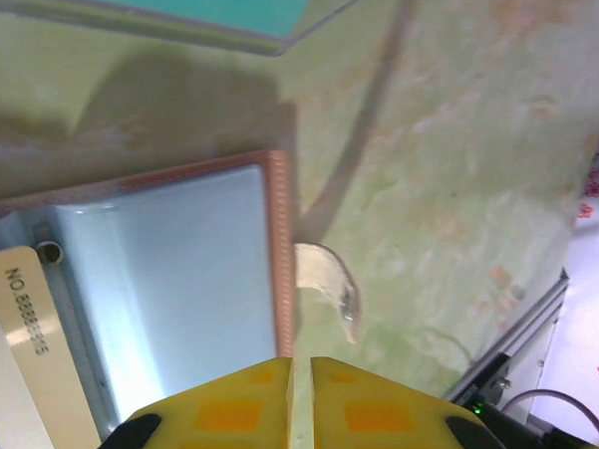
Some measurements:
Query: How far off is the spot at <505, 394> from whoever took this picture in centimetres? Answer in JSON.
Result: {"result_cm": 48.8}
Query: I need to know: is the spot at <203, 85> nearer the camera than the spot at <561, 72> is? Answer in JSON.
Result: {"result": true}
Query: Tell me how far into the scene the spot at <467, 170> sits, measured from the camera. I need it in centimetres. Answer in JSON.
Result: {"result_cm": 25.6}
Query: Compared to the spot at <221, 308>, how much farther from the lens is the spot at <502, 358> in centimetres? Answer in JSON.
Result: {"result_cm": 30.4}
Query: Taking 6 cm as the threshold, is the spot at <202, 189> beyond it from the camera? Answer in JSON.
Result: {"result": true}
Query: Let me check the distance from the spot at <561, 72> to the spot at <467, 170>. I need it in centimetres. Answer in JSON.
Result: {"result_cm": 15.2}
